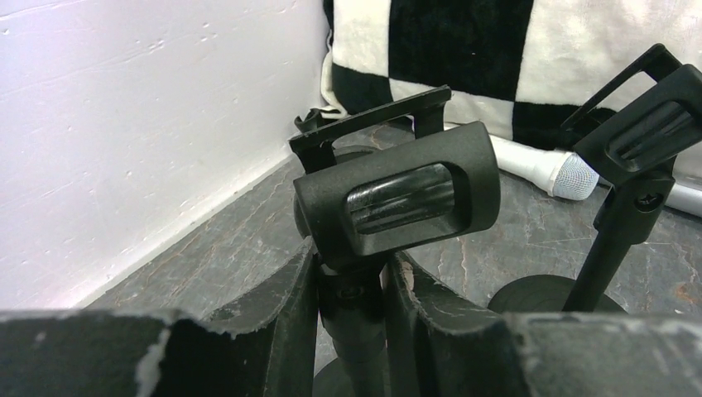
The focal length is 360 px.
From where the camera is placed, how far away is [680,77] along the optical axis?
0.12 metres

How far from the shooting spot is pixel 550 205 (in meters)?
0.38

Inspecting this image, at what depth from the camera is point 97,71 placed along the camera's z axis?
318 millimetres

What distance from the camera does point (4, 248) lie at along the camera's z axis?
0.31 meters

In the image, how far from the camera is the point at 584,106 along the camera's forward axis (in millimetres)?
159

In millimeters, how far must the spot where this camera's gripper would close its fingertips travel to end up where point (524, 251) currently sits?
252

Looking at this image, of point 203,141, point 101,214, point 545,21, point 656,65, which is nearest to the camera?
point 656,65

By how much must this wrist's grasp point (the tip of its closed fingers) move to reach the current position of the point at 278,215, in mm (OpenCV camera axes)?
(-89, 0, 266)

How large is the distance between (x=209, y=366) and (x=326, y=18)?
1.780ft

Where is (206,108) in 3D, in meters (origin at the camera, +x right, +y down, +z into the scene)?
(-0.173, -0.105, 0.411)

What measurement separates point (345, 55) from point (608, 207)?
0.39 m

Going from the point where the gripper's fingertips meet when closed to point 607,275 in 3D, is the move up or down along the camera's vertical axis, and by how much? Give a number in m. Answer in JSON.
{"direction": "down", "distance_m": 0.025}

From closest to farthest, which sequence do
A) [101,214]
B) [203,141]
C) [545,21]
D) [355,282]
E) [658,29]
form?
1. [355,282]
2. [658,29]
3. [545,21]
4. [101,214]
5. [203,141]

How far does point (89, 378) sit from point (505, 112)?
1.368ft

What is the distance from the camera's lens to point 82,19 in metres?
0.30

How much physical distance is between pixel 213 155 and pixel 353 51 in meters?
0.22

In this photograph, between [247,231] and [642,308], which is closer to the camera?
[642,308]

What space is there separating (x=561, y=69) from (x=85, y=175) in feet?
1.51

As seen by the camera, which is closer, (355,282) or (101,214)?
(355,282)

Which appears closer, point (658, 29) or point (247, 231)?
point (658, 29)

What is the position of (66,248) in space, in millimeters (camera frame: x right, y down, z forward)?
(-282, 48, 344)

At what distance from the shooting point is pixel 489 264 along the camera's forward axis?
0.33 metres

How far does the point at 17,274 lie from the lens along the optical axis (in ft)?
1.05

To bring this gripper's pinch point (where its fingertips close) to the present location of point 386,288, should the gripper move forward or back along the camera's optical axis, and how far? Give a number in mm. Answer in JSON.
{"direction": "back", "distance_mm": 36}

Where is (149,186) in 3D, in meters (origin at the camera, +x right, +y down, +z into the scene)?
(-0.226, -0.014, 0.388)

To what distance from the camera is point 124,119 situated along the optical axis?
0.35 meters

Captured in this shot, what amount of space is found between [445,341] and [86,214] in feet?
1.35
